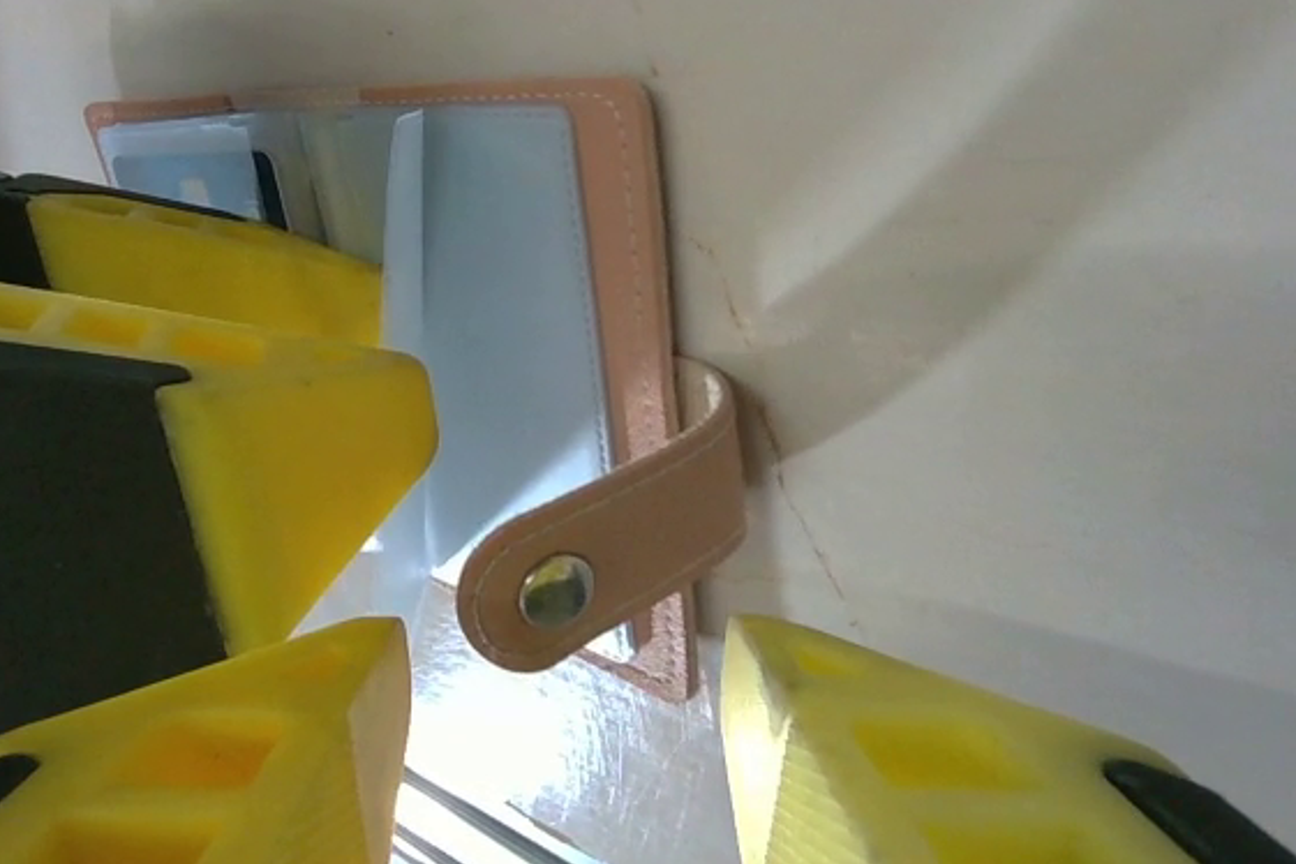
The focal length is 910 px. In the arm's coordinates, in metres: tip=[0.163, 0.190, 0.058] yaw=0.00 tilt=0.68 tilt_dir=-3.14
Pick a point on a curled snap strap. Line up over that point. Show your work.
Curled snap strap: pixel (606, 546)
Where the gripper would land: (724, 512)
Offset right in the picture ≈ -0.006 m
Offset up in the picture ≈ 0.002 m
Picture right, in the arm's axes = (cos(yaw), sin(yaw)) = (cos(0.00), sin(0.00)) = (1.000, 0.000)
Picture up, in the arm's axes = (-sin(yaw), cos(yaw)) = (0.000, 1.000)
Move = offset right · picture right + offset up · picture up = -0.006 · (1.000, 0.000) + 0.002 · (0.000, 1.000) = (-0.006, 0.002) m
Target = tip + move = (0.163, 0.190) + (-0.006, 0.002) = (0.157, 0.192) m
Length of the move = √((-0.006)² + 0.002²) = 0.006 m
Lined up already (within 0.02 m)? 0.006 < 0.02, so yes
